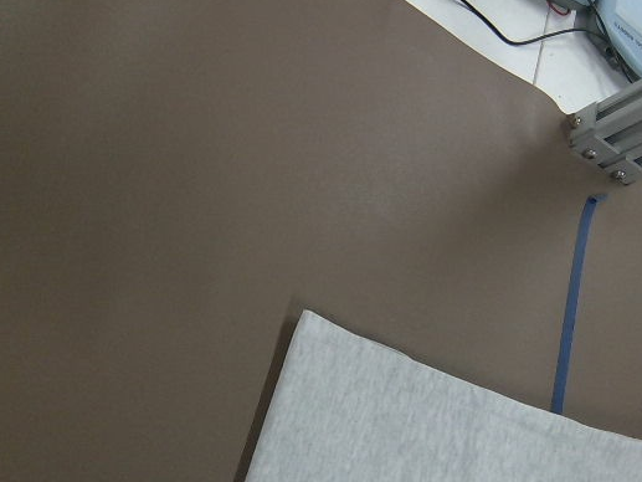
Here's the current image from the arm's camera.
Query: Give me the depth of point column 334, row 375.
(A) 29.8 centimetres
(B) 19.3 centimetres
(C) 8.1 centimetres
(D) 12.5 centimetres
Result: A
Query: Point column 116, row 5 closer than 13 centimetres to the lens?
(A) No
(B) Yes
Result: A
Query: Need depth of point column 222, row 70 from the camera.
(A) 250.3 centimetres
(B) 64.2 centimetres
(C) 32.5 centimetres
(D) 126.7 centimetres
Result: C
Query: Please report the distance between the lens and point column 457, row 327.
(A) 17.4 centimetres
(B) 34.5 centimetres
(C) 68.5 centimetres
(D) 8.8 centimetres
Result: B
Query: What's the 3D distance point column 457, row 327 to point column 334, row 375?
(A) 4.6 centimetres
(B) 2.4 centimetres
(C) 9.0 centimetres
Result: C
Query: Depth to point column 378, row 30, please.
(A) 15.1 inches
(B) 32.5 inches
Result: A
